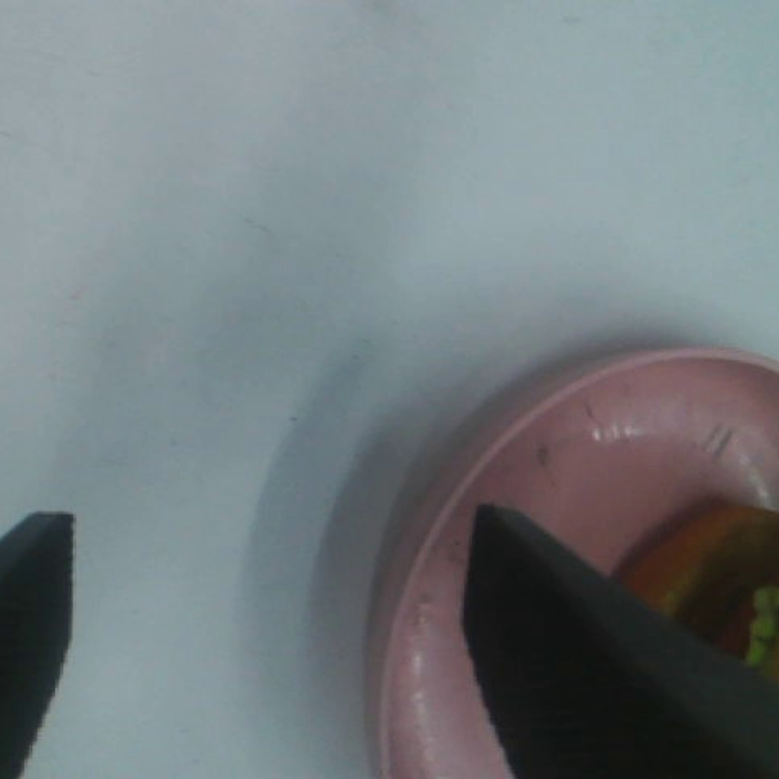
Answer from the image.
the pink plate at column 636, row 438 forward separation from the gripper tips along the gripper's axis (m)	0.14
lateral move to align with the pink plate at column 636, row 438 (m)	0.12 to the right
